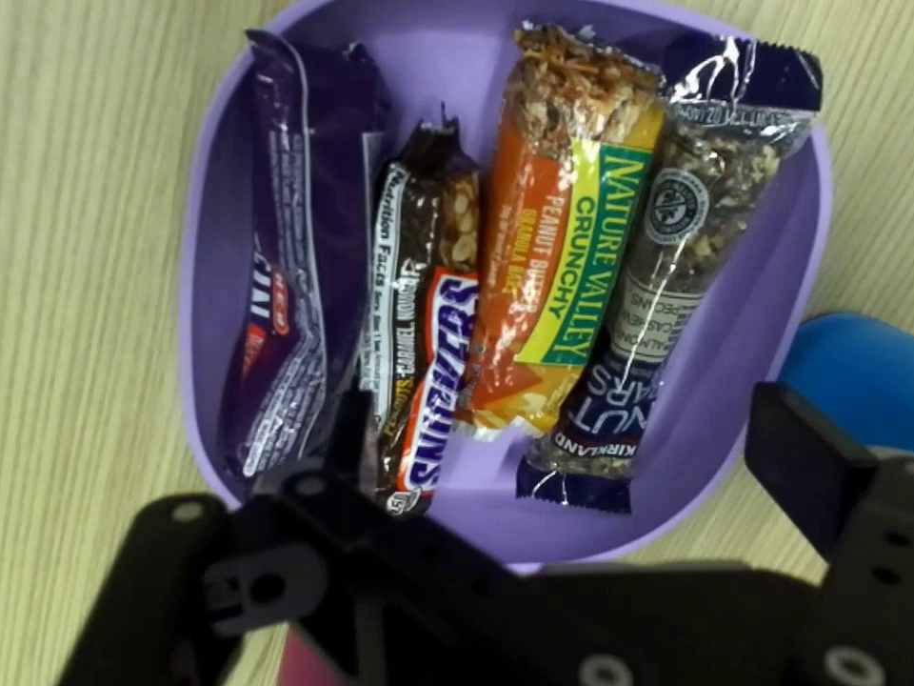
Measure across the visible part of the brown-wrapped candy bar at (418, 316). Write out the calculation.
Real span ≈ 3.2 cm
Edge pixels: (369, 312), (473, 321)
Span in pixels = √((473 - 369)² + (321 - 312)²) = 104 px
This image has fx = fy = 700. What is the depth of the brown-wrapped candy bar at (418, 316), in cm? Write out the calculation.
Distance = focal length · real span / span in pixels = 700 · 3.2 / 104 = 21.5 cm
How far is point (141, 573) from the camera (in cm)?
9.5
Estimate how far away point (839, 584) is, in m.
0.085
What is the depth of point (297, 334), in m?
0.197
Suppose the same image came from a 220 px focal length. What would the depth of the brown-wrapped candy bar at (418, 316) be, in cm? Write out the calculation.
Distance = focal length · real span / span in pixels = 220 · 3.2 / 104 = 6.8 cm
